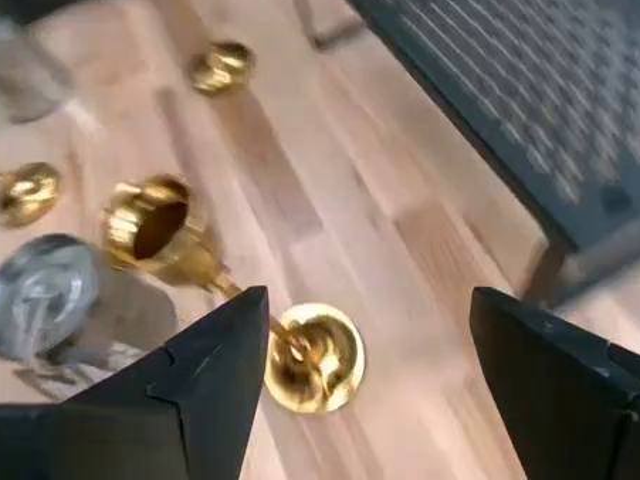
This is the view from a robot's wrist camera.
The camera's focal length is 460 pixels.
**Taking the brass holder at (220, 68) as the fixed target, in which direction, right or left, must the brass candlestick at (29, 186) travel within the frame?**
Right.

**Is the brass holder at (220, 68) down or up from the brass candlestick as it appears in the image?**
Up.

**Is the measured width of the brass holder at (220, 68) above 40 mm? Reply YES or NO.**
YES.

